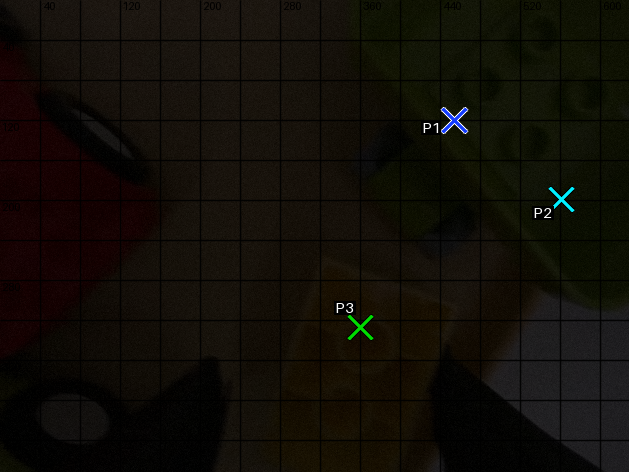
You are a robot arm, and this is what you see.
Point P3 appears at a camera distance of 3.5 in.
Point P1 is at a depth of 3.2 in.
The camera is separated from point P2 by 3.3 in.
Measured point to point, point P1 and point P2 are 1.1 in apart.
